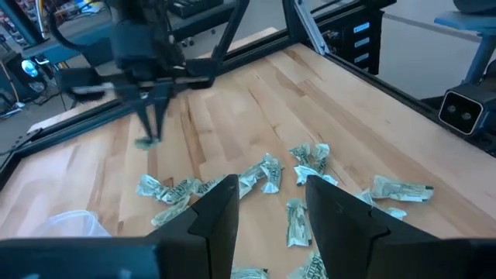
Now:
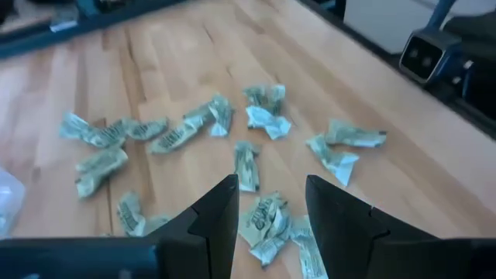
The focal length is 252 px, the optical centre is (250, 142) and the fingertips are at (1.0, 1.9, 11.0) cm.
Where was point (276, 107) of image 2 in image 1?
[321, 165]
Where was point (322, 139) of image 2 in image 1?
[369, 195]
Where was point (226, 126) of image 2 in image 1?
[277, 184]
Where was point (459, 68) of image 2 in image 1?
out of view
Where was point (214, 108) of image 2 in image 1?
[265, 167]
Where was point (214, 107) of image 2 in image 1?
[265, 166]
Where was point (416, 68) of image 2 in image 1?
[457, 122]
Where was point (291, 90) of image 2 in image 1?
[335, 148]
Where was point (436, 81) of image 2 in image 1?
[480, 134]
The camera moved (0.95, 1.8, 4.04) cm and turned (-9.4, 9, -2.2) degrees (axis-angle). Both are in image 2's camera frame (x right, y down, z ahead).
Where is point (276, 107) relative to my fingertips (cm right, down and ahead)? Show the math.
In image 1: (321, 165)
Lens distortion: small
Corrected for the turn = (321, 165) rotated by (9.4, -9, 2.2) degrees = (279, 125)
Shift in y = 125 - 107 = 18 px
Pixels from centre = 125 - 142 = -17 px
Depth = (focal length · move down - pixels from centre · move ahead) / shift = (252 · 1.8 - (-17) · 4.04) / 18 = (453.6 - (-68.68)) / 18 = 522.28 / 18 = 29.0 cm
Right of the camera = (x - centre x) · depth / focal length = (276 - 250) · 29.0 / 252 = 3.0 cm
Down from the camera = (y - centre y) · depth / focal length = (107 - 142) · 29.0 / 252 = -4.0 cm
Offset = (right, down, depth) - fingertips = (3.0, -4.0, 29.0) - (1.0, 1.9, 11.0) = (2.0, -5.9, 18.0) cm
If I closed now, would that point be between the fingertips? no
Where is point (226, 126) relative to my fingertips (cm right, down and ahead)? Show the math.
In image 1: (277, 184)
Lens distortion: small
Corrected for the turn = (277, 184) rotated by (9.4, -9, 2.2) degrees = (236, 142)
Shift in y = 142 - 126 = 16 px
Pixels from centre = 142 - 142 = 0 px
Depth = (focal length · move down - pixels from centre · move ahead) / shift = (252 · 1.8 - 0 · 4.04) / 16 = (453.6 - 0) / 16 = 453.6 / 16 = 28.4 cm
Right of the camera = (x - centre x) · depth / focal length = (226 - 250) · 28.4 / 252 = -2.7 cm
Down from the camera = (y - centre y) · depth / focal length = (126 - 142) · 28.4 / 252 = -1.8 cm
Offset = (right, down, depth) - fingertips = (-2.7, -1.8, 28.4) - (1.0, 1.9, 11.0) = (-3.7, -3.7, 17.4) cm
If I closed now, would that point be between the fingertips? no
